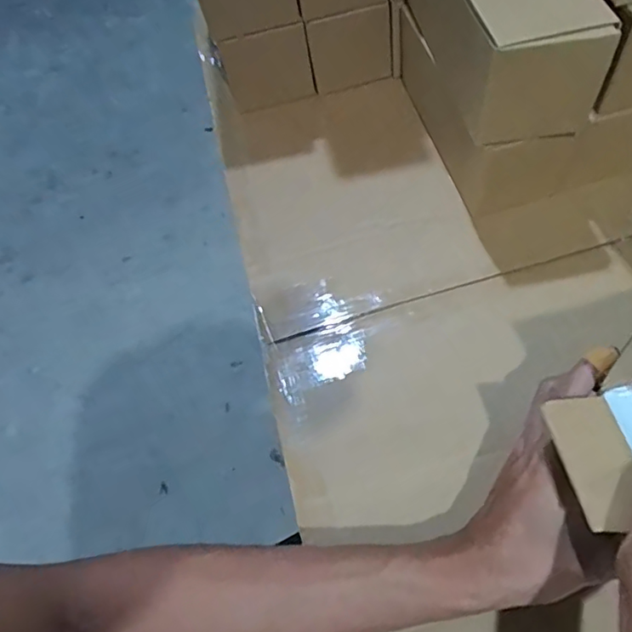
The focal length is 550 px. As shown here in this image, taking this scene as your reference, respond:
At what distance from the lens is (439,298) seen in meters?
0.493

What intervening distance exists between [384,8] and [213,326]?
0.961m

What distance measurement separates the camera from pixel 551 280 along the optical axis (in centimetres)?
48.4

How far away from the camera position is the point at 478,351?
465mm

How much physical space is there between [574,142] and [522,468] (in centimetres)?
28.9

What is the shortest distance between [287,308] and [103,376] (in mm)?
973

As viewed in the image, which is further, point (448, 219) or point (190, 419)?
point (190, 419)

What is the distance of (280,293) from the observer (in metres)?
0.514

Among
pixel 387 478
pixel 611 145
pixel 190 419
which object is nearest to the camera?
pixel 387 478

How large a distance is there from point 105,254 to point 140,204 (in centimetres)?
19.8

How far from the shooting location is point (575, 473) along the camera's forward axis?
300mm

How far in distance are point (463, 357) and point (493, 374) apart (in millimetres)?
29

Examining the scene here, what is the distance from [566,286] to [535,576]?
25.6 cm

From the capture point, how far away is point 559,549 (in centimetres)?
32.3

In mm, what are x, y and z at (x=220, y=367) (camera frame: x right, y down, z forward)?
(-223, 118, 1343)

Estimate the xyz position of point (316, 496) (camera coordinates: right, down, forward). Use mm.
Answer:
(2, 134, 428)

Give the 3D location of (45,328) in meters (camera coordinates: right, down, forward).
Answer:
(-0.672, 0.027, 1.445)

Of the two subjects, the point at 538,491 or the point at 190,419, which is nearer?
the point at 538,491

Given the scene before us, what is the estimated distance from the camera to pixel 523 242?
50.6 centimetres

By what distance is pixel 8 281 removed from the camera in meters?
1.521

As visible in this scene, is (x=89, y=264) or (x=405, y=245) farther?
(x=89, y=264)

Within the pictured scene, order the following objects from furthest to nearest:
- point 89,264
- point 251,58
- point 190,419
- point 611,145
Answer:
1. point 89,264
2. point 190,419
3. point 251,58
4. point 611,145

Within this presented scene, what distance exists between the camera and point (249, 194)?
56.9cm
